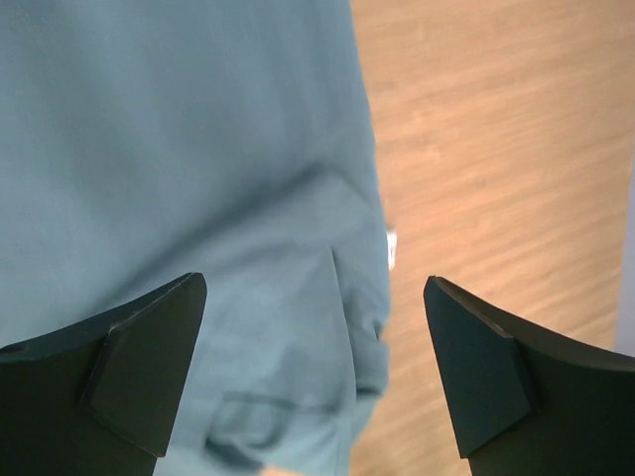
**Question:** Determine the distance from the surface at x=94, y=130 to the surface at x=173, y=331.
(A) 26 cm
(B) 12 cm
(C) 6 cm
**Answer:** B

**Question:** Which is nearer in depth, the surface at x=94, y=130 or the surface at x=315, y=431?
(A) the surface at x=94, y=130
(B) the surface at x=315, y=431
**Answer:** A

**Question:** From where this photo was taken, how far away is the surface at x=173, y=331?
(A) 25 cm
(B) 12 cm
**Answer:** B

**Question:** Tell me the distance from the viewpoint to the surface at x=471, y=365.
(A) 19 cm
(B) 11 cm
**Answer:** B

